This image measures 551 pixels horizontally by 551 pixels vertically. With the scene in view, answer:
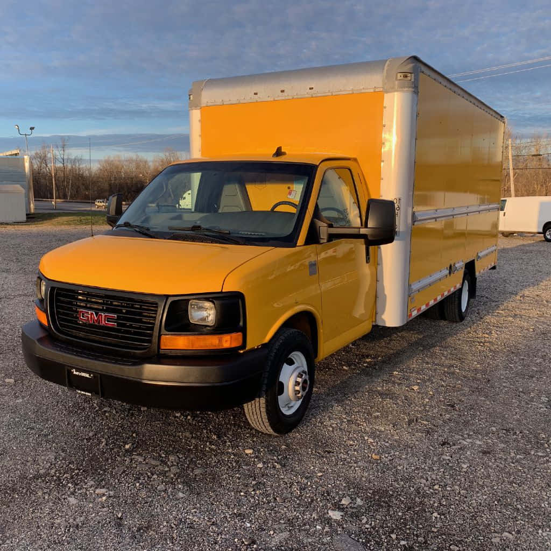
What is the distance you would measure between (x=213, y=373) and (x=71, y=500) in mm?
1181

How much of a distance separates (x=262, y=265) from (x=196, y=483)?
153 cm

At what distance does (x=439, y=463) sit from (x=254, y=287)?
6.15 ft

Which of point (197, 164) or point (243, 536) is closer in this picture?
point (243, 536)

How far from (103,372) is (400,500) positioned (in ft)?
6.90

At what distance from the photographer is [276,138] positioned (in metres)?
5.66

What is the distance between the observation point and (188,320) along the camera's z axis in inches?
137

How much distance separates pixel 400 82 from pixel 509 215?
2008cm

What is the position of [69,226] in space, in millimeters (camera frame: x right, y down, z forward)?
(-10194, -2412, 26438)

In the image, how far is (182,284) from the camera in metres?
3.41

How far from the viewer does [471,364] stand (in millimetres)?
6184

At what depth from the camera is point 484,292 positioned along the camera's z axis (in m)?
10.6

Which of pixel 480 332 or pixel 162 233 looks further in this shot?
pixel 480 332

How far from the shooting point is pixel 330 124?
536cm

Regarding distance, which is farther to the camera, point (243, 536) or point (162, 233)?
point (162, 233)

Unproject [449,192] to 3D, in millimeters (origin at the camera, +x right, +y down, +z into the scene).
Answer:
(2111, -1011, 6492)

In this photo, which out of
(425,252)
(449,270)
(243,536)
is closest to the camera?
(243,536)

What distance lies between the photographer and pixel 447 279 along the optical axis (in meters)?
6.95

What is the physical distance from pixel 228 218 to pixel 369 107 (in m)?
1.84

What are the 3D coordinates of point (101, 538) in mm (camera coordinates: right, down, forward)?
(-971, 1471, 2986)

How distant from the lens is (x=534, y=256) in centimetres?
1684

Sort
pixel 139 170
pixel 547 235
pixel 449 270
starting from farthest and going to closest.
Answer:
pixel 139 170
pixel 547 235
pixel 449 270

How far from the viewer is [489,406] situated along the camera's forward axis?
4.96m
